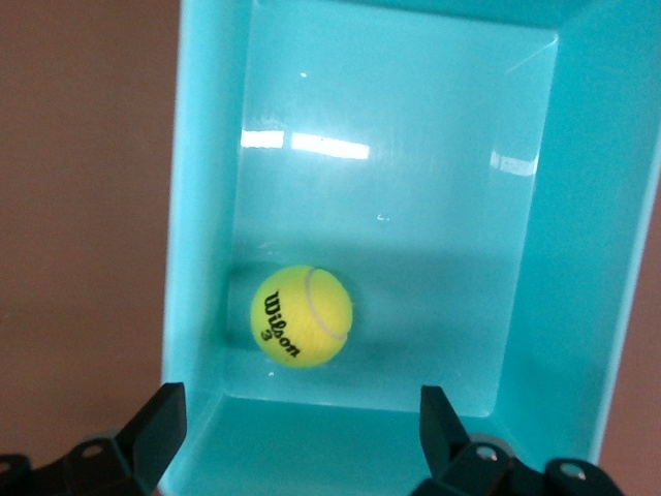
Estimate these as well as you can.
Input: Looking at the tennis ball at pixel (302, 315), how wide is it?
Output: 6.3 cm
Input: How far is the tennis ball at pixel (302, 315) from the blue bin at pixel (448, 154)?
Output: 15.6 cm
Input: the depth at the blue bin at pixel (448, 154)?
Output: 28.7 cm
